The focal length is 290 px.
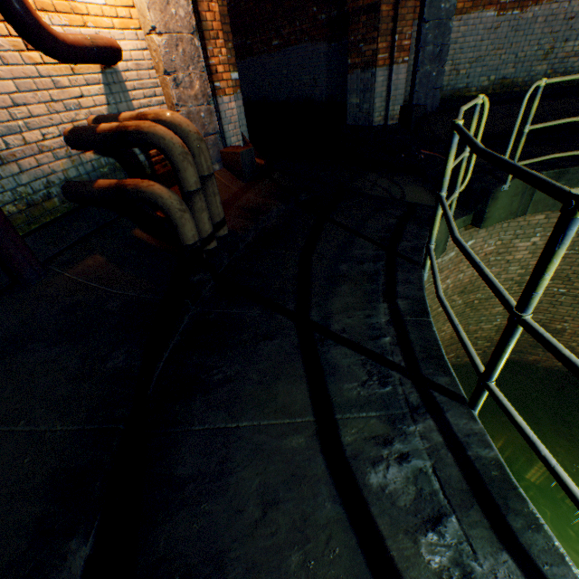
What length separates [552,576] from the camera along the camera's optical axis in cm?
110

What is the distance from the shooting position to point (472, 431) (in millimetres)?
1550

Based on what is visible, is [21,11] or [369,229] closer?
[21,11]

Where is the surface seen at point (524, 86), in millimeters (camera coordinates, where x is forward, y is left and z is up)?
(6637, -5382, 4656)

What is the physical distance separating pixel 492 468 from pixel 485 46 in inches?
332

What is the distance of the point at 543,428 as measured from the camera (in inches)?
341

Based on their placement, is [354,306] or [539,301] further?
[539,301]

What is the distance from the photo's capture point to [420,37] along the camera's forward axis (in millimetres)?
5836

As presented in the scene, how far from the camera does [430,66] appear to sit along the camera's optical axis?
6152 mm

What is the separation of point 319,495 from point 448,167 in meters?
2.31

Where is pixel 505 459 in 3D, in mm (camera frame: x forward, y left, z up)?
(10188, -7593, -5969)

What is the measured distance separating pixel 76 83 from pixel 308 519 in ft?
13.5

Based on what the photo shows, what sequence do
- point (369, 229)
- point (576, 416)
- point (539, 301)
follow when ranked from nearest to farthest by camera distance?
point (369, 229)
point (539, 301)
point (576, 416)

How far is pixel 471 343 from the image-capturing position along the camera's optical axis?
7.23 metres

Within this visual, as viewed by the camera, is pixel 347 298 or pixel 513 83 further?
pixel 513 83

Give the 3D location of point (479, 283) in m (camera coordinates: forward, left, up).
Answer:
(6.09, -4.00, 0.12)

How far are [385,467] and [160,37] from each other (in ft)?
15.6

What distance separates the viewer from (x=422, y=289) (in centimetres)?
252

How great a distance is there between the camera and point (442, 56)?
20.0 ft

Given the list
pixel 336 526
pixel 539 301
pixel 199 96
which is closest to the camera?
pixel 336 526

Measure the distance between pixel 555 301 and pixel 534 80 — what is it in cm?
502

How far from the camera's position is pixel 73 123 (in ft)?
9.53

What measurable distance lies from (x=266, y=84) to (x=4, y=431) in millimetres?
11865
